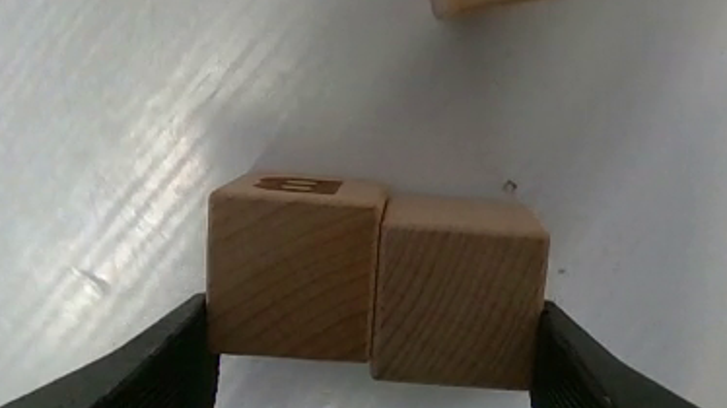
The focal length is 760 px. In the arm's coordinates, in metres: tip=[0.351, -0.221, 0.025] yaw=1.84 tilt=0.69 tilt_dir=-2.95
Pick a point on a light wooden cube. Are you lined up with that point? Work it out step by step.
Light wooden cube: at (294, 239)
Spot straight below the gripper: (375, 310)
Offset right in the picture ≈ -0.014 m
Offset up in the picture ≈ 0.017 m
Picture right, in the arm's axes = (cos(yaw), sin(yaw)) = (cos(1.84), sin(1.84)) = (-0.266, 0.964)
Picture up, in the arm's axes = (-sin(yaw), cos(yaw)) = (-0.964, -0.266)
Move = offset right × picture right + offset up × picture up = -0.014 × (-0.266, 0.964) + 0.017 × (-0.964, -0.266) = (-0.013, -0.018) m
Target = tip + move = (0.351, -0.221) + (-0.013, -0.018) = (0.338, -0.239) m
Length of the move = √((-0.013)² + (-0.018)²) = 0.022 m
Lined up (within 0.02 m)? 0.022 ≥ 0.02, so no
